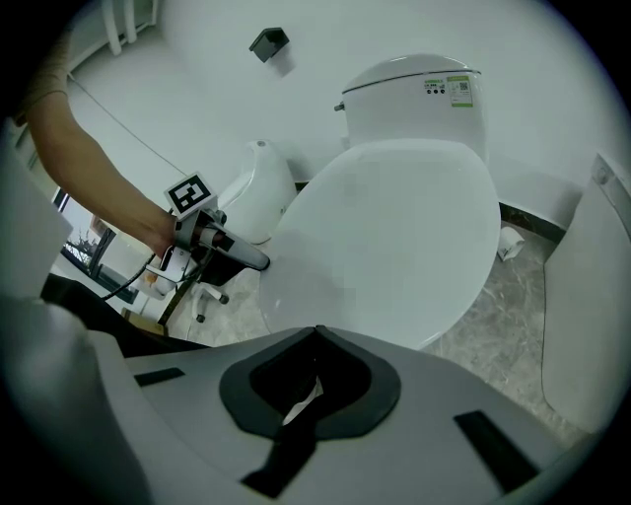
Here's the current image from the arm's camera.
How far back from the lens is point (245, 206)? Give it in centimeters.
86.9
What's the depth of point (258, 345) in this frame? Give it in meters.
0.074
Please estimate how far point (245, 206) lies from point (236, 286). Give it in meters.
0.556
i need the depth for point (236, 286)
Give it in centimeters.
97.8
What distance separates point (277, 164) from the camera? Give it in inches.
34.6
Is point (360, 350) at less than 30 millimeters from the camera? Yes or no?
no
